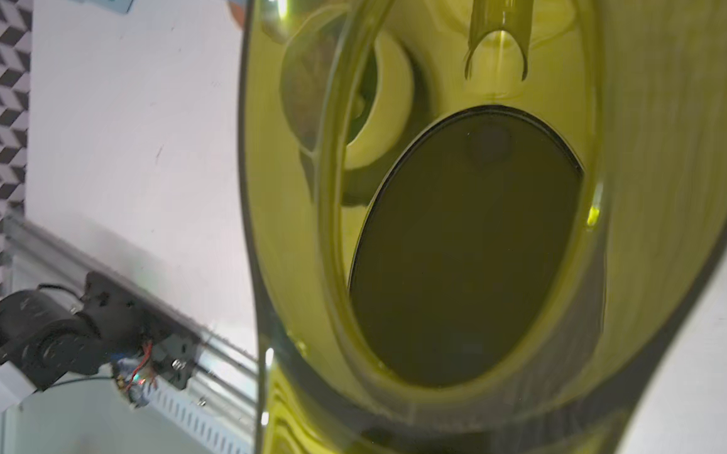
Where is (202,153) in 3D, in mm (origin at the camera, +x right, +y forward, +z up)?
(-169, 438, 70)

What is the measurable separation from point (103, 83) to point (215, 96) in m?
0.179

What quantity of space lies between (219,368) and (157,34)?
0.343m

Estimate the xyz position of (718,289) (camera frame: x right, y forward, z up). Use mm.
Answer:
(220, 283, -39)

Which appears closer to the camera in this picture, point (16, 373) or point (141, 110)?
point (16, 373)

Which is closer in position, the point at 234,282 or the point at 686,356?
the point at 686,356

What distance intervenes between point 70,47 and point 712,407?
27.89 inches

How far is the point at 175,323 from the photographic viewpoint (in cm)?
44.9

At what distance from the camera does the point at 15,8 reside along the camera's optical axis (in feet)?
1.765

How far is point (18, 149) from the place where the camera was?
574 mm

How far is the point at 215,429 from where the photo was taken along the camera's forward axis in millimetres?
438

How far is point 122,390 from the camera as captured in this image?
1.583 ft

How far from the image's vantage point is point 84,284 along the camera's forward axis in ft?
1.680

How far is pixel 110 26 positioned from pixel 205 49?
0.494 ft

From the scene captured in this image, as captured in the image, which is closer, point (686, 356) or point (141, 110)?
point (686, 356)

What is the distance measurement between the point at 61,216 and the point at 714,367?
0.678 meters

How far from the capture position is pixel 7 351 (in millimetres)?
332

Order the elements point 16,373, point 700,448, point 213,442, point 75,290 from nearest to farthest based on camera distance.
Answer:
point 700,448 → point 16,373 → point 213,442 → point 75,290

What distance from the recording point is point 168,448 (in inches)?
18.39

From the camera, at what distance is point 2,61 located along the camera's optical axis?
1.761 ft

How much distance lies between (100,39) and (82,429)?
47.8 cm

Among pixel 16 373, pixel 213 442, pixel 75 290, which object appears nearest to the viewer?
pixel 16 373

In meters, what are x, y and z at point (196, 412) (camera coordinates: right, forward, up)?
(-0.192, 0.449, -0.201)
